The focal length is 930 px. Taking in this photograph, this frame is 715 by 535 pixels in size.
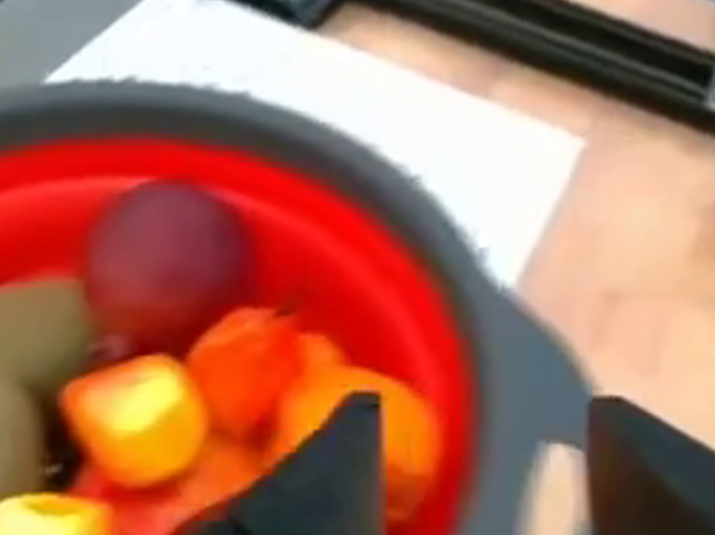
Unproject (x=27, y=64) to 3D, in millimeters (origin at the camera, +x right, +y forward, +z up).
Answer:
(-680, 1929, 421)

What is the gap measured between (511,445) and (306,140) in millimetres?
115

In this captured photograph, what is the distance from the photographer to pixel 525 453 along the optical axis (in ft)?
0.684

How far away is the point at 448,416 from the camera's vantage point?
0.769 ft

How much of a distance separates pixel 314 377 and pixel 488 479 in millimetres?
49

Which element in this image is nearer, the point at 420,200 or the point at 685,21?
the point at 420,200

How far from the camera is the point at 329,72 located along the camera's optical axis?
42.7 centimetres

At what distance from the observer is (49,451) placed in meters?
0.232

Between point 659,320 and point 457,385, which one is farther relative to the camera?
point 659,320

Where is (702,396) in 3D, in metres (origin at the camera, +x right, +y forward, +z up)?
(0.188, 0.494, -0.071)

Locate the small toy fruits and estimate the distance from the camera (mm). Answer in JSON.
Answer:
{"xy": [92, 445], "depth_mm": 209}

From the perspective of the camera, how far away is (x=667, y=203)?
594mm

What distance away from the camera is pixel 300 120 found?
28.0 cm

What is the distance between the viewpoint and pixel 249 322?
0.220 meters

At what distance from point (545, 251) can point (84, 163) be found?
0.334m

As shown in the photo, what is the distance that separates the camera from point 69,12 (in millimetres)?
2062

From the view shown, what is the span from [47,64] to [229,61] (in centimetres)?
164.9

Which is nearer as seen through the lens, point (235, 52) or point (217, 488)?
point (217, 488)
